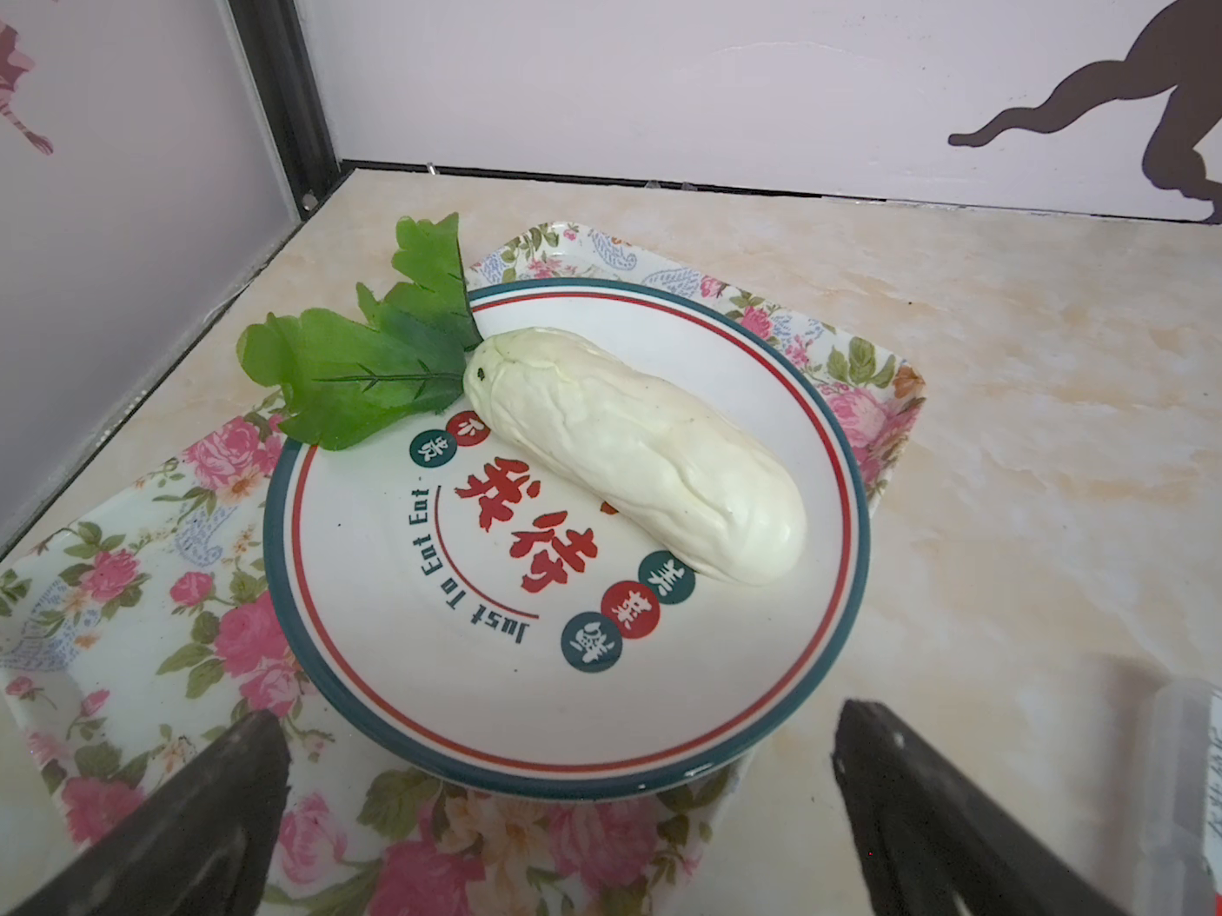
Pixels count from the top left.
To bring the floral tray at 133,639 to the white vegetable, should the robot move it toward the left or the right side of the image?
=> right
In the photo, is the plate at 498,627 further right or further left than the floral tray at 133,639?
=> right
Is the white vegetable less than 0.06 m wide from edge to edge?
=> Yes
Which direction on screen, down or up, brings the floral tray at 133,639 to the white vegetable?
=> up
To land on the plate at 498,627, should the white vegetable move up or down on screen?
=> down
